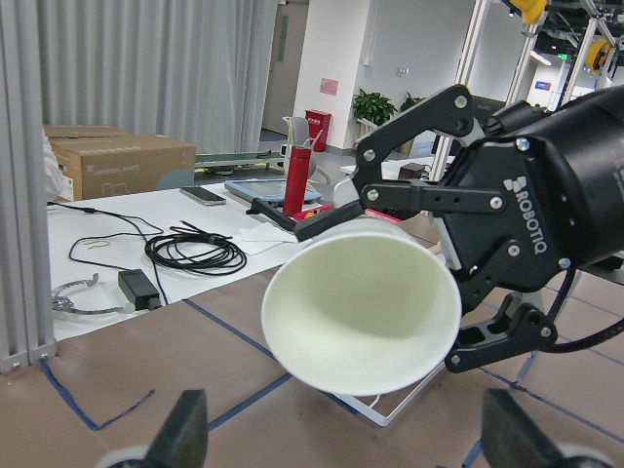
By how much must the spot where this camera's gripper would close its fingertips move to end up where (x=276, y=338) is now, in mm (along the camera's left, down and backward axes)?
(30, -11, -44)

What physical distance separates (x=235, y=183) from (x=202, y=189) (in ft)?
0.381

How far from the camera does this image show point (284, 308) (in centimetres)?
21.6

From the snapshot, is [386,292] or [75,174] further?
[75,174]

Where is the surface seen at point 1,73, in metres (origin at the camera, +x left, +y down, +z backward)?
(0.286, -0.148, -0.410)

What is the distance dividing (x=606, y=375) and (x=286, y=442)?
0.579 m

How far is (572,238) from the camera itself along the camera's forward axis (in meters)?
0.215

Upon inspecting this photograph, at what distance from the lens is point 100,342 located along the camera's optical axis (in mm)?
605

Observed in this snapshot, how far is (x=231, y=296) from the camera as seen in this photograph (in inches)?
30.50

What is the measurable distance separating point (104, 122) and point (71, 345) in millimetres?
3391

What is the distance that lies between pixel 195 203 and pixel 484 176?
1.264m

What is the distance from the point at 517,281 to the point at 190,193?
4.395ft

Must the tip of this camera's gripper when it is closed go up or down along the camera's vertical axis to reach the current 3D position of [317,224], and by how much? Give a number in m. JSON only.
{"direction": "up", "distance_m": 0.063}

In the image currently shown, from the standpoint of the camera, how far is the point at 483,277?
0.739 ft

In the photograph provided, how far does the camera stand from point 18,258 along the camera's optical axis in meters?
0.480

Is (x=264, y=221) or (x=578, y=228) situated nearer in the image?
(x=578, y=228)

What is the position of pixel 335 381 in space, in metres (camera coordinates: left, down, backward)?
(-0.010, 0.065, -0.201)

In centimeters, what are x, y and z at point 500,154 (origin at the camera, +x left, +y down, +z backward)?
(-8.9, -3.9, -21.5)

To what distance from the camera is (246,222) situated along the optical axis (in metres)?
1.322

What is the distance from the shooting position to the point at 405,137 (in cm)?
21.8

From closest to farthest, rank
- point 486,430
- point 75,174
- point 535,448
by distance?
point 535,448, point 486,430, point 75,174

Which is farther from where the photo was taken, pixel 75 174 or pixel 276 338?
pixel 75 174

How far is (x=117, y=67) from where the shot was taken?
11.377 ft

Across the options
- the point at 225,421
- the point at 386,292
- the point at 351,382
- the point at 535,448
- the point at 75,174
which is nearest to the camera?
the point at 535,448

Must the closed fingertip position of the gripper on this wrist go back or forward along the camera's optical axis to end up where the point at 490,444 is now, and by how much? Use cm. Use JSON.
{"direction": "back", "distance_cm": 2.1}

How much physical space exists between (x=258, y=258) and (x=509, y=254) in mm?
919

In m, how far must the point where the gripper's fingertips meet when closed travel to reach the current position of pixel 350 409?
0.446
